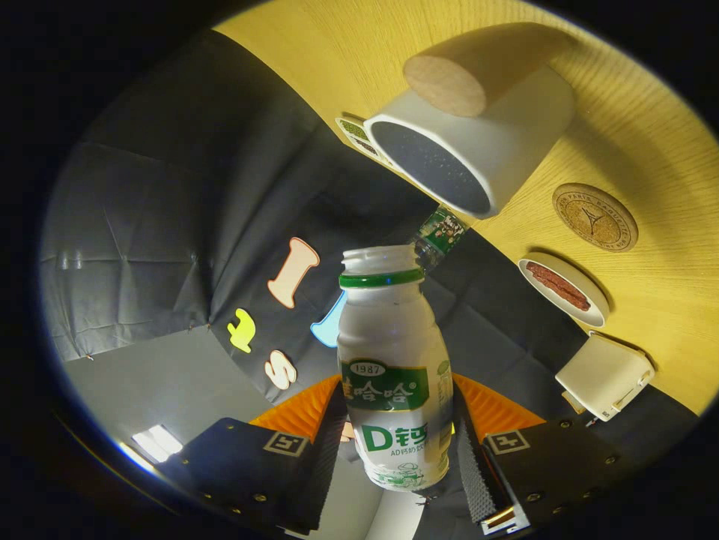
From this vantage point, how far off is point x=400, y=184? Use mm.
756 millimeters.
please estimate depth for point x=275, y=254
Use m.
0.958 meters.
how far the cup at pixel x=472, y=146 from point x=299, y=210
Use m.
0.902 meters.
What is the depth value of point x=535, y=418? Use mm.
64 millimeters.
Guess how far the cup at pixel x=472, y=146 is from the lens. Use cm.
7.1 centimeters.
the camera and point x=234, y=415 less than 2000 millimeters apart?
Yes.
